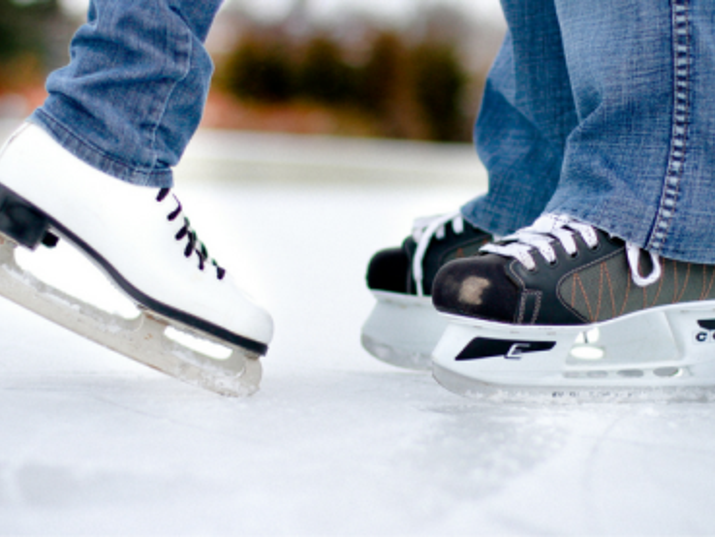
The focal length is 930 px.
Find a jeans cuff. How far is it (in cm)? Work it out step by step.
Position in the image: (99, 156)
Endpoints: (28, 119), (169, 187)
Size in the image = √((169 - 28)² + (187 - 119)²) = 157 px
True size ≈ 12.9 cm
Distance from the camera = focal length · true size / size in the image = 930 · 12.9 / 157 = 76.4 cm
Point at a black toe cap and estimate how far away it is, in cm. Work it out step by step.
Position in the image: (477, 289)
Endpoints: (435, 282), (520, 295)
Size in the image = √((520 - 435)² + (295 - 282)²) = 86 px
True size ≈ 7.1 cm
Distance from the camera = focal length · true size / size in the image = 930 · 7.1 / 86 = 76.8 cm
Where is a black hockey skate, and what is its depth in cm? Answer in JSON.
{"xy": [593, 320], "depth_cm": 79.1}
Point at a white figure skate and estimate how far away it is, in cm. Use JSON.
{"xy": [121, 252], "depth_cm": 76.3}
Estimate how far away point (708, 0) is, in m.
0.772
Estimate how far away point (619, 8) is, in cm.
78.8
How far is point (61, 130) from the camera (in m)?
0.763
